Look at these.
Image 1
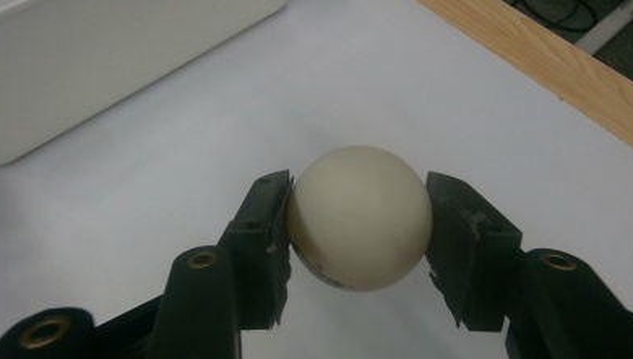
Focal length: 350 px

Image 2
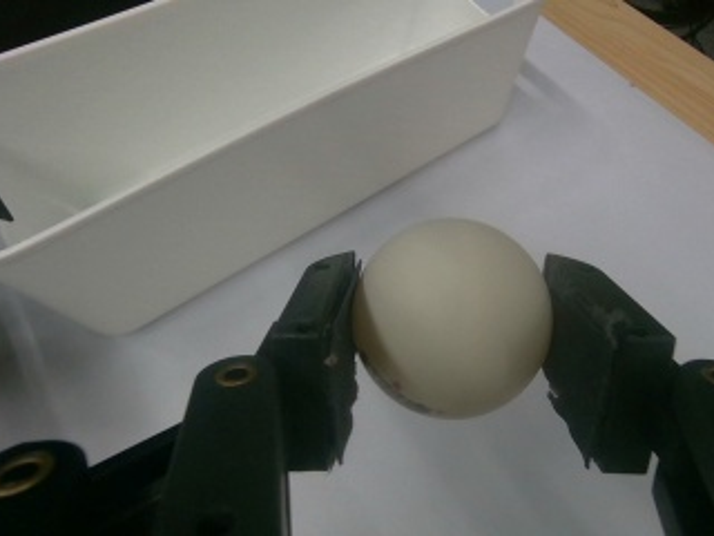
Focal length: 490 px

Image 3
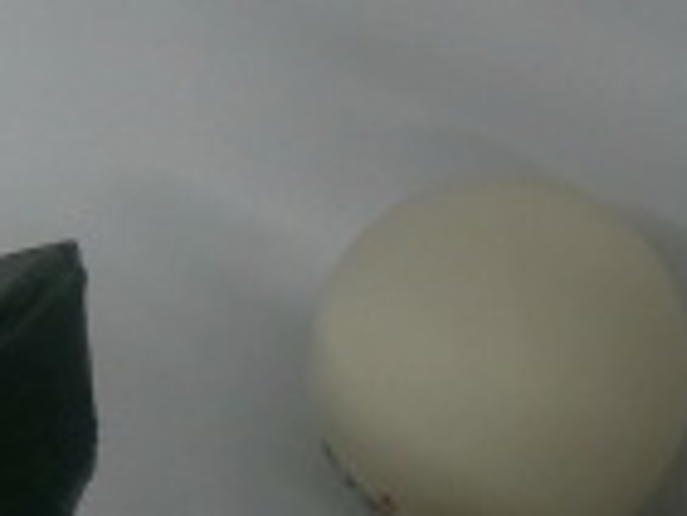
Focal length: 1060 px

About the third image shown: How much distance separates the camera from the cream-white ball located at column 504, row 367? 0.095 m.
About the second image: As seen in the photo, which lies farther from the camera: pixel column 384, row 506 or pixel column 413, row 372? Pixel column 384, row 506.
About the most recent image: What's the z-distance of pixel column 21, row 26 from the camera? 0.150 m.
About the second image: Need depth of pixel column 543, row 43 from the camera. 0.344 m.
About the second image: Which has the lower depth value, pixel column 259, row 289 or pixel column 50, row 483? Pixel column 50, row 483.
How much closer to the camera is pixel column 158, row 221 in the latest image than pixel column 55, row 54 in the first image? 0.065 m.
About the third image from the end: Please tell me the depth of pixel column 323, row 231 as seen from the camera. 0.086 m.
